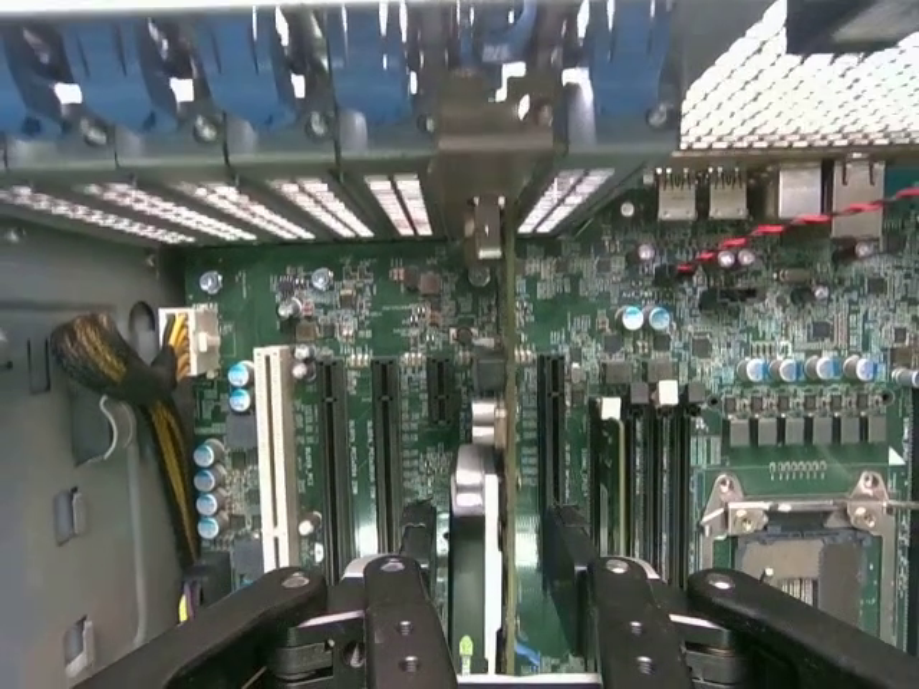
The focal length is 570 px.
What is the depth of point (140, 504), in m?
0.19
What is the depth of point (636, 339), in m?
0.21
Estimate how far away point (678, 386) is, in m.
0.21
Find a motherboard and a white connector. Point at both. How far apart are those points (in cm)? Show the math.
Motherboard: at (715, 408), depth: about 21.4 cm
White connector: at (203, 316), depth: about 19.7 cm
Difference across the image: about 19.0 cm
Depth difference = 21.4 - 19.7 = 1.7 cm
Straight-line distance = sqrt(difference across the image^2 + depth difference^2) = sqrt(19.0^2 + 1.7^2) = 19.1 cm
